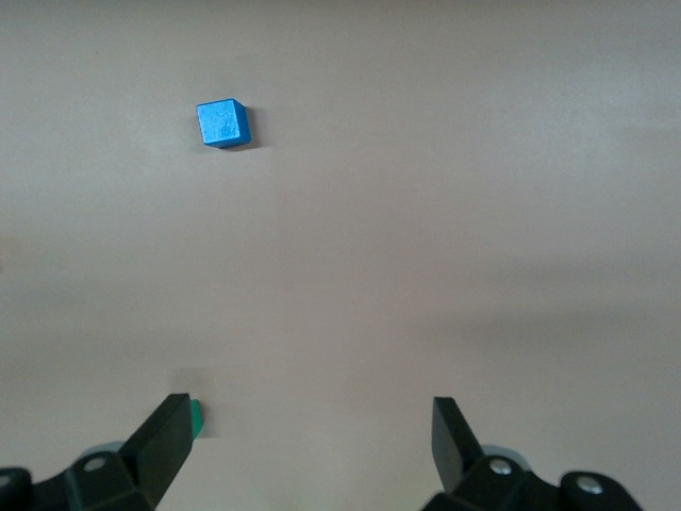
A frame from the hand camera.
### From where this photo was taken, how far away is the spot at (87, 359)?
624 mm

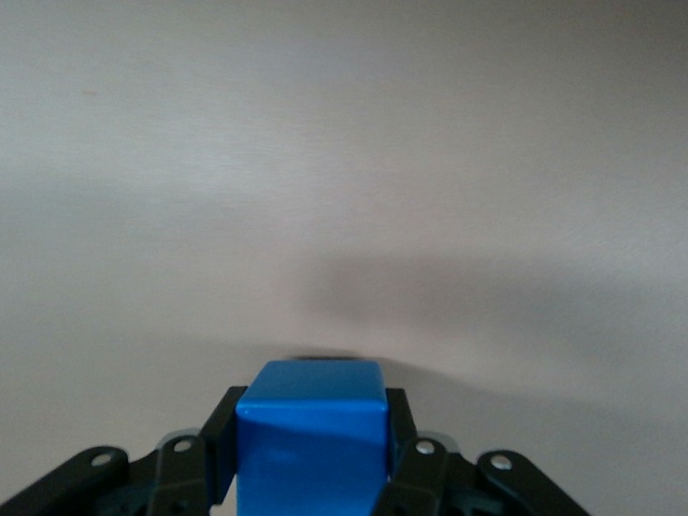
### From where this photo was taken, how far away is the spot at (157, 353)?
195 mm

